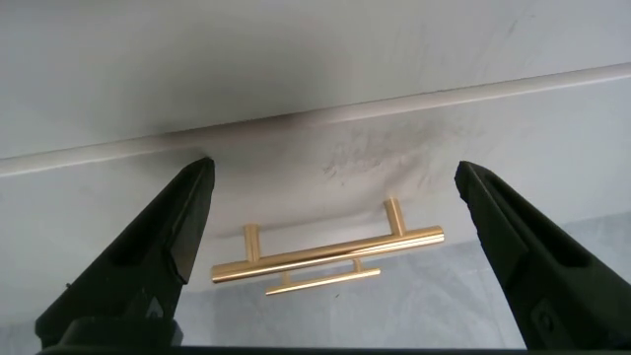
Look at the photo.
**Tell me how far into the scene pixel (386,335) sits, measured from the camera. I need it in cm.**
approx. 53.3 cm

